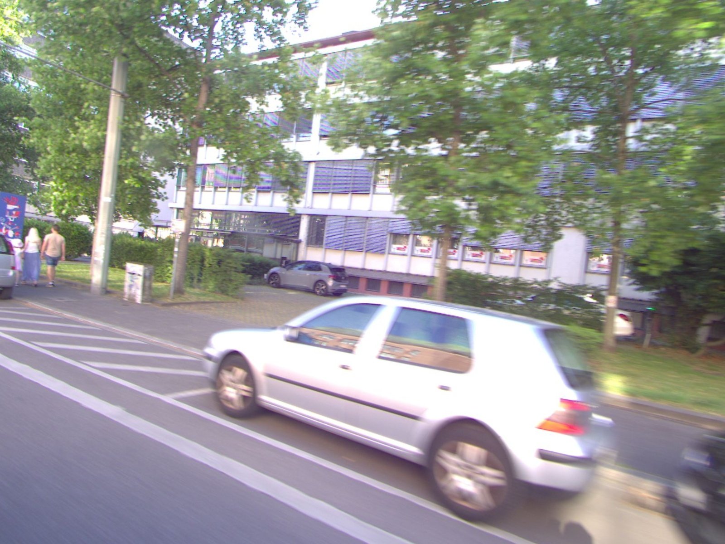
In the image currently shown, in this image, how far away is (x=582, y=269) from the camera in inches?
820

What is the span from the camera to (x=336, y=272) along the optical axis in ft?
69.7

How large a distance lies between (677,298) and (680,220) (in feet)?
23.4

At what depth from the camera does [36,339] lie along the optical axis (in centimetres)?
693

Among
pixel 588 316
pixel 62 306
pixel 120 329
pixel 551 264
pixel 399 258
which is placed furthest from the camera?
pixel 399 258

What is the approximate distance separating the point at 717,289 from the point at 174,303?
50.4ft

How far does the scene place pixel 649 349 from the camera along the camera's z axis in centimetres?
1482

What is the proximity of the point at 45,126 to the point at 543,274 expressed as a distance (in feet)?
71.1

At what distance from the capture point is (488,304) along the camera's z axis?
16.0 metres

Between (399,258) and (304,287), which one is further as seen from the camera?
(399,258)

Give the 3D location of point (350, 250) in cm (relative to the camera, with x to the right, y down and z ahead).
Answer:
(-73, -122, 2714)

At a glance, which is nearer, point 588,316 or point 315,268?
point 588,316

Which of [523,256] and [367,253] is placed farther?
[367,253]

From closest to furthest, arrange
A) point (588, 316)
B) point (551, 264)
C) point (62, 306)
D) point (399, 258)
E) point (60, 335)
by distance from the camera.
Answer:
point (60, 335)
point (62, 306)
point (588, 316)
point (551, 264)
point (399, 258)

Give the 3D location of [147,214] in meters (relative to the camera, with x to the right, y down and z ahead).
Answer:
(-8.83, -2.28, 18.15)

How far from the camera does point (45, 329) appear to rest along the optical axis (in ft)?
25.8

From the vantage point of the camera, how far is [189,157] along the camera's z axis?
12.8 m

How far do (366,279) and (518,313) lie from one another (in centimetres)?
1233

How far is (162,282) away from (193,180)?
214 inches

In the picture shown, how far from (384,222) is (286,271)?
22.7 feet

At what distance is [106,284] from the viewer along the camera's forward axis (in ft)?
43.1

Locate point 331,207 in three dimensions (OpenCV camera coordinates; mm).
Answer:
(-1984, -3841, 28008)

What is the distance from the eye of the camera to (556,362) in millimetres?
4065
